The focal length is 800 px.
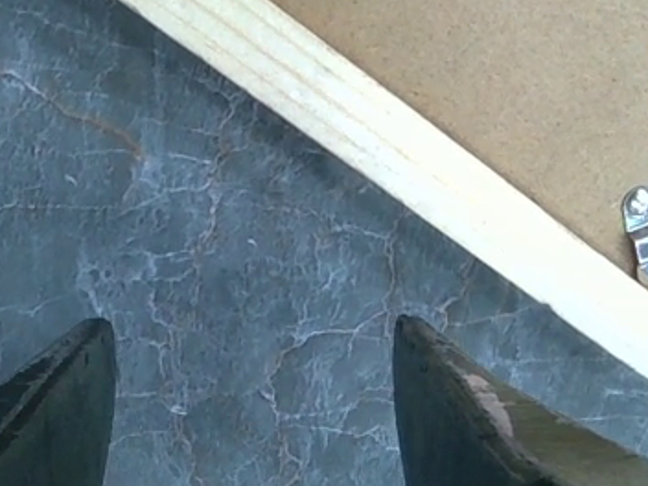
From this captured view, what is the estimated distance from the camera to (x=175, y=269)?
0.542ft

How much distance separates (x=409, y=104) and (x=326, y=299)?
47mm

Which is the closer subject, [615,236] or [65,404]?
[65,404]

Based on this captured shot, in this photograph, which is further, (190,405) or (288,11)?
(190,405)

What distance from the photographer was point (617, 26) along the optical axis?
0.15 metres

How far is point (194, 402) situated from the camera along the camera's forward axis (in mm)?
177

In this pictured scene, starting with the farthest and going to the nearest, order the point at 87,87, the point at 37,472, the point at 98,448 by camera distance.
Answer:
the point at 87,87, the point at 98,448, the point at 37,472

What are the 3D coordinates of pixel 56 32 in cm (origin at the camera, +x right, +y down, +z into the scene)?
(-5.0, -3.9, 14.4)

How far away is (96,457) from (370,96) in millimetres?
77

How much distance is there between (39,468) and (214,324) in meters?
0.08

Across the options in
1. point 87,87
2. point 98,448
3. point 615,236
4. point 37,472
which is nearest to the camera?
point 37,472

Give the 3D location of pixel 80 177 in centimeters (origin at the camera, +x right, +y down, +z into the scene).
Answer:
(-4.9, -1.3, 15.4)

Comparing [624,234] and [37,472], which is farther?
[624,234]

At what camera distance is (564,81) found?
0.516 feet

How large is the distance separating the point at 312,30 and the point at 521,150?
49 millimetres

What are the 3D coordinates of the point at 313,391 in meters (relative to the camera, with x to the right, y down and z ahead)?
(-0.003, 0.034, 0.183)

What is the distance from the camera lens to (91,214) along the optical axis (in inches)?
6.19

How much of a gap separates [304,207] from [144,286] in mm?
37

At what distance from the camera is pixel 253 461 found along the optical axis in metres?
0.19

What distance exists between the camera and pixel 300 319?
17.5 centimetres

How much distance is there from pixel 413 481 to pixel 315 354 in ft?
0.18

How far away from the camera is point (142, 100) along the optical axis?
152 mm

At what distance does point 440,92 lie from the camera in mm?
153
